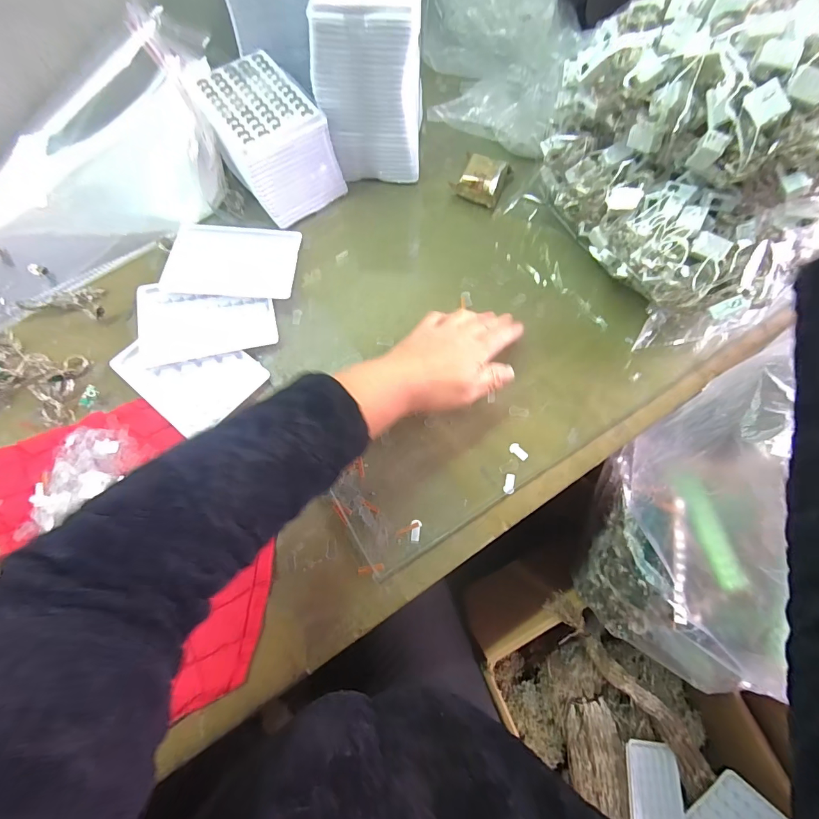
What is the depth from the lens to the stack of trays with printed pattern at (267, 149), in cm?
42.9
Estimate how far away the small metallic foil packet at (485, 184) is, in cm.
45.3
